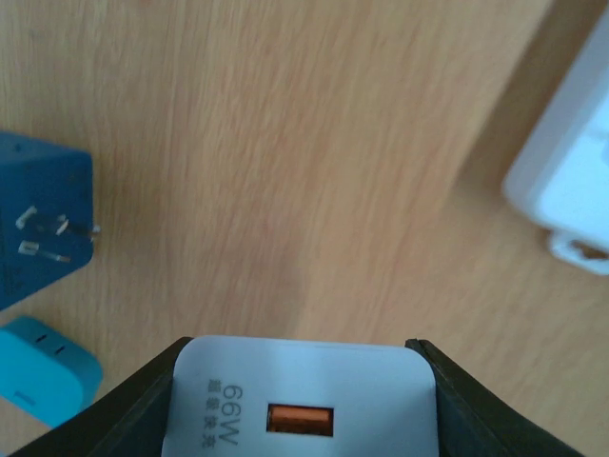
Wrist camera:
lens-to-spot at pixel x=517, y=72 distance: 129 mm
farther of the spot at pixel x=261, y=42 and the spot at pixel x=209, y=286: the spot at pixel x=209, y=286
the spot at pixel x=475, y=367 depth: 168 mm
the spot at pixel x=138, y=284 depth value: 193 mm
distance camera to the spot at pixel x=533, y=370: 162 mm
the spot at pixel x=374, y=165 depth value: 149 mm
